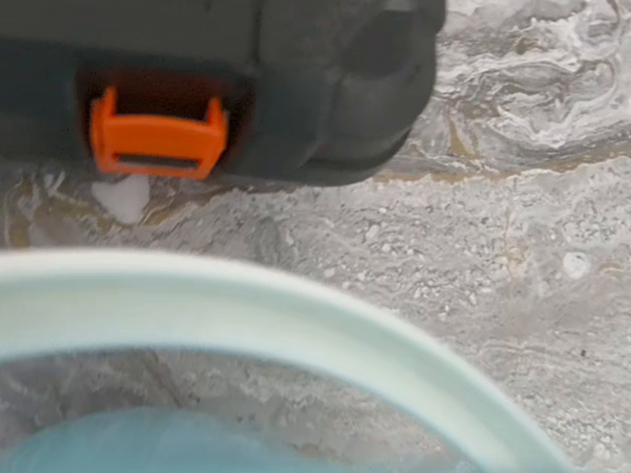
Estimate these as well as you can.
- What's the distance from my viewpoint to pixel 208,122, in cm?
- about 12.4 cm
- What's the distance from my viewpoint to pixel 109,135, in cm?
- about 11.7 cm
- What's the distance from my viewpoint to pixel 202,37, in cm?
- about 11.1 cm
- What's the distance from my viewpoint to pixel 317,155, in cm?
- about 14.4 cm
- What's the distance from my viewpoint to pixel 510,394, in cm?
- about 22.0 cm
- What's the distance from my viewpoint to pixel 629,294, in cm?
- about 24.2 cm
